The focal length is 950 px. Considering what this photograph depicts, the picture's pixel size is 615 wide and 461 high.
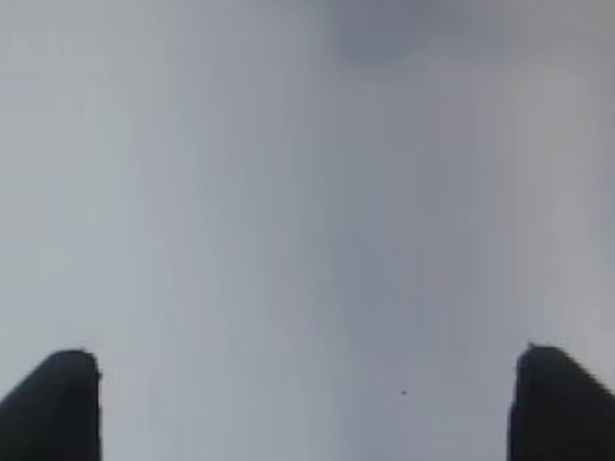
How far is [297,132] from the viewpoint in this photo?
11.47 inches

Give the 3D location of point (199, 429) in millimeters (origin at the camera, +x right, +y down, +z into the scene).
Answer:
(-33, 61, 295)

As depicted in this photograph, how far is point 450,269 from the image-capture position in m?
0.30

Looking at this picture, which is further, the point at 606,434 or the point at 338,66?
the point at 338,66

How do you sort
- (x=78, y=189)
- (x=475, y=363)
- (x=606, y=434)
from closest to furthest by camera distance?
(x=606, y=434) < (x=78, y=189) < (x=475, y=363)

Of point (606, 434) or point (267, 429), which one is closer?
point (606, 434)

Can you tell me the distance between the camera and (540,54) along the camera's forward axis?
0.987 feet

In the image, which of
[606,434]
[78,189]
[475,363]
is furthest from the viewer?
[475,363]

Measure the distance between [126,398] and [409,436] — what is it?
0.09 m

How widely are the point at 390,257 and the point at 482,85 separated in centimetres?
6.2

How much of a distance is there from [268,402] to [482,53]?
0.13m

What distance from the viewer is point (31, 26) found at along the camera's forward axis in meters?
0.28

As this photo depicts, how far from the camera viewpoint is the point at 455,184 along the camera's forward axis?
0.30 m

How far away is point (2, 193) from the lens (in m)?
0.28

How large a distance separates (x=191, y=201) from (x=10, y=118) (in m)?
0.06

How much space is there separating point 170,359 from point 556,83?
0.489ft

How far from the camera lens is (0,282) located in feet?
0.93

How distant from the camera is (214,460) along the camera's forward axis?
0.30 m

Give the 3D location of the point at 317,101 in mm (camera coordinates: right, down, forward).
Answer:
(3, -40, 291)

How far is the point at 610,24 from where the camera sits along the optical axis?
303 mm

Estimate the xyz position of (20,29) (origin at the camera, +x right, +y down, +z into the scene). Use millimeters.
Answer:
(-85, -59, 276)

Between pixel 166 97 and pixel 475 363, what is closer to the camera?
pixel 166 97

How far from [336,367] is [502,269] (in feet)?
0.20
